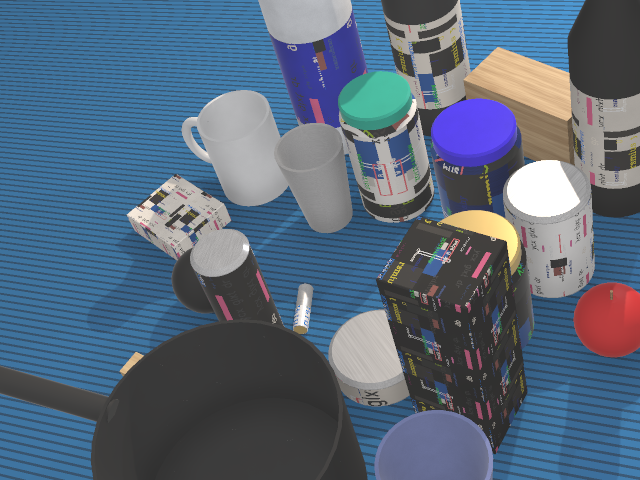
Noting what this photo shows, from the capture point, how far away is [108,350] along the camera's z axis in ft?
3.333

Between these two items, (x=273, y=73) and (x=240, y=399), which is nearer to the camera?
(x=240, y=399)

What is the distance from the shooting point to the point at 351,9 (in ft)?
3.376

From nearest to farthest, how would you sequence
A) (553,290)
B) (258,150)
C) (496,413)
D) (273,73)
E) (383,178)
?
(496,413) → (553,290) → (383,178) → (258,150) → (273,73)

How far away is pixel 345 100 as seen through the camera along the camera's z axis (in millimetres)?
960

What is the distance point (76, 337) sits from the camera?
3.401 ft

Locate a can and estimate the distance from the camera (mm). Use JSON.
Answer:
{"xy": [233, 277], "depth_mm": 876}

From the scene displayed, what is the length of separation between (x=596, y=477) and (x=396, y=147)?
0.342 m

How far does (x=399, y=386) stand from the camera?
0.883m

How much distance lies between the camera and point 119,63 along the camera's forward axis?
1330 millimetres

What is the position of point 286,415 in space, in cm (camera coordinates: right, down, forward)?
(-3.0, 15.5, 91.4)

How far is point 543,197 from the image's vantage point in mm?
872

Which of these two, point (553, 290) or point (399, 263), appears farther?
point (553, 290)

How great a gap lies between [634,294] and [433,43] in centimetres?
32.3

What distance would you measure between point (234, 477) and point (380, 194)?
12.04 inches

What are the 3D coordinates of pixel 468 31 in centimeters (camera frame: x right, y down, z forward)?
(17.4, -24.5, 121.4)

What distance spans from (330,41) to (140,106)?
337 millimetres

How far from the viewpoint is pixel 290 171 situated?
0.979 m
